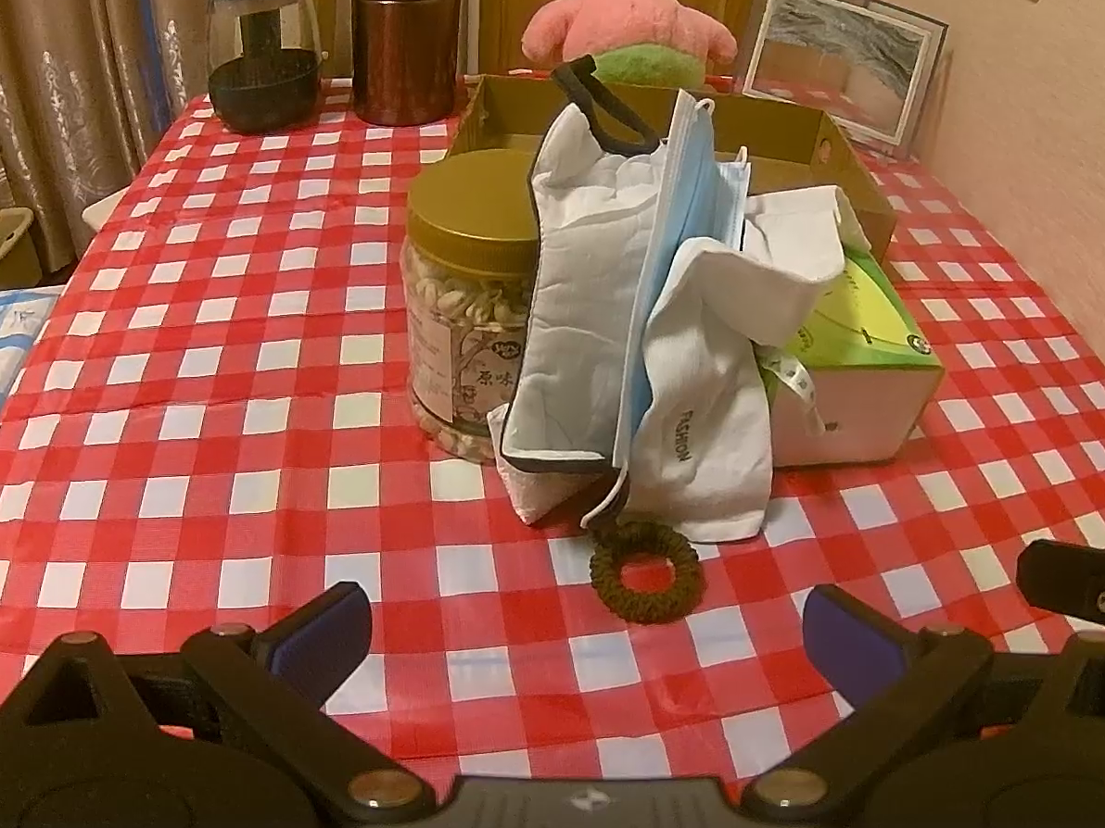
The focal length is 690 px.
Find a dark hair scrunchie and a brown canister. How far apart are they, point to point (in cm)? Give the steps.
Dark hair scrunchie: at (646, 573), depth ≈ 32.3 cm
Brown canister: at (408, 41), depth ≈ 58.9 cm
Gap in the image plane ≈ 49.1 cm
Depth gap = 58.9 − 32.3 = 26.6 cm
Straight-line distance = √(gap in the image plane² + depth gap²) = √(49.1² + 26.6²) = 55.8 cm
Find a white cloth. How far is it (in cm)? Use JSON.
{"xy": [579, 319], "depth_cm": 29.0}
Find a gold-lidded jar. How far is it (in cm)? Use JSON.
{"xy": [468, 300], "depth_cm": 30.1}
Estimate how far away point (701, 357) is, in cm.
30.1
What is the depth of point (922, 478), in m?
0.38
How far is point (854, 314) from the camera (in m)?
0.34
